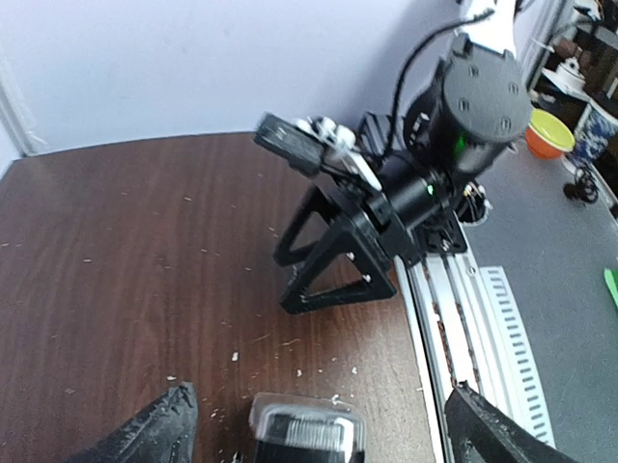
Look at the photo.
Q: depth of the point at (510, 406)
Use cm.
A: ~27.4 cm
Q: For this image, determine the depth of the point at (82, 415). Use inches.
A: ~9.3 in
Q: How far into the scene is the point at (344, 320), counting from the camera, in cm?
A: ~33.0 cm
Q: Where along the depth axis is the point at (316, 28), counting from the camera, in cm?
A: ~43.1 cm
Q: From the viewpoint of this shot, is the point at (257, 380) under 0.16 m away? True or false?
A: False
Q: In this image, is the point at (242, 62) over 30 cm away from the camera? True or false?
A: True
